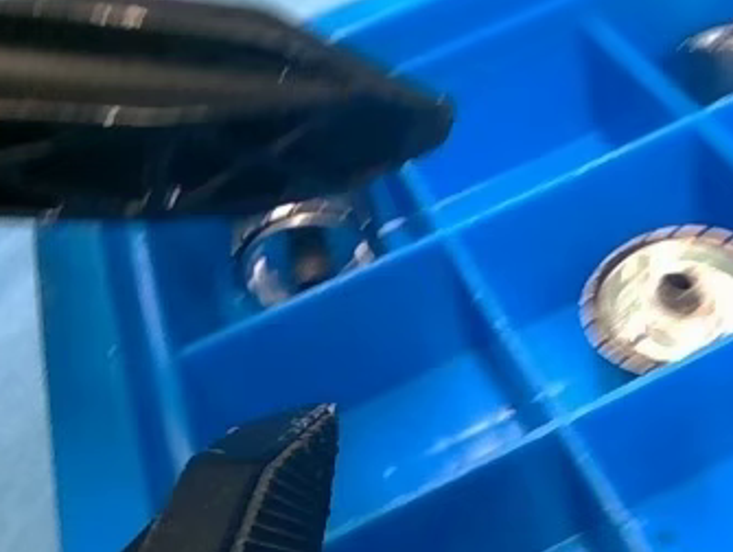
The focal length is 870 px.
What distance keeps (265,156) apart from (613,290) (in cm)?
7.5

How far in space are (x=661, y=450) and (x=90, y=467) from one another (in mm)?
96

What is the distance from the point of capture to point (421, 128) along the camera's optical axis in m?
0.141

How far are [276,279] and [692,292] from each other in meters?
0.089

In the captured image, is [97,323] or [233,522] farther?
[97,323]

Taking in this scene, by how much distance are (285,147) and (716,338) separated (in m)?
0.084

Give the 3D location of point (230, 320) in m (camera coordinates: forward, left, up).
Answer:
(0.195, 0.029, -0.010)

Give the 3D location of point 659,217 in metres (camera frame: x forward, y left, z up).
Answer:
(0.183, -0.064, 0.013)

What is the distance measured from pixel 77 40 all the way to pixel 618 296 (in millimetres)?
103

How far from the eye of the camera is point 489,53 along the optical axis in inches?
8.01

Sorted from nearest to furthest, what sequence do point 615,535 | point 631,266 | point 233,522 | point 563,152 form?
point 233,522 → point 615,535 → point 631,266 → point 563,152

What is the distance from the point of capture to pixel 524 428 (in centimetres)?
17.3

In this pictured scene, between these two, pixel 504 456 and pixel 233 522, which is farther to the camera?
pixel 504 456

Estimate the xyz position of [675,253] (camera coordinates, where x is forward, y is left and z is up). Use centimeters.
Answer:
(16.2, -6.0, 0.5)

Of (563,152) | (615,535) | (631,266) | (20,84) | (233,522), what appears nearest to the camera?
(233,522)

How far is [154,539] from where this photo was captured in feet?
0.237

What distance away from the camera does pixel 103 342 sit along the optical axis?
15.0 cm

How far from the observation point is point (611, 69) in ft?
0.660

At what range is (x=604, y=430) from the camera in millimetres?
141

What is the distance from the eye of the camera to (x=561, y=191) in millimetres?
173

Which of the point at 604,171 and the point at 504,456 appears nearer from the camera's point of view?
the point at 504,456

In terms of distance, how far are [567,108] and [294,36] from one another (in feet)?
0.377

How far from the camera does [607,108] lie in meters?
0.211
